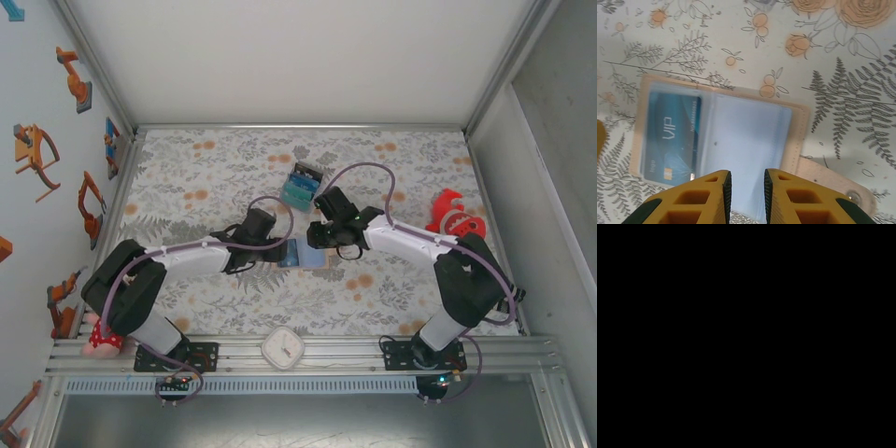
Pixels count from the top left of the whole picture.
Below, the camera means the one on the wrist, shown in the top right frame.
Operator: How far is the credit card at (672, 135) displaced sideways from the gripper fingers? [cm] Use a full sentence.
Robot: Taken left-right from the claw, the credit card at (672, 135) is located 7.1 cm to the left.
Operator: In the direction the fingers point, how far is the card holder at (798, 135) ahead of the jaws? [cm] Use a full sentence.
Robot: The remaining forward travel before the fingers are even with the card holder at (798, 135) is 5.8 cm.
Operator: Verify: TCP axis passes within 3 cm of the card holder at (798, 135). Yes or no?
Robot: No.
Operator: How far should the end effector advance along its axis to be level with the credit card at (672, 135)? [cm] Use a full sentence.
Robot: The along-axis distance from the fingertips to the credit card at (672, 135) works out to 7.6 cm.
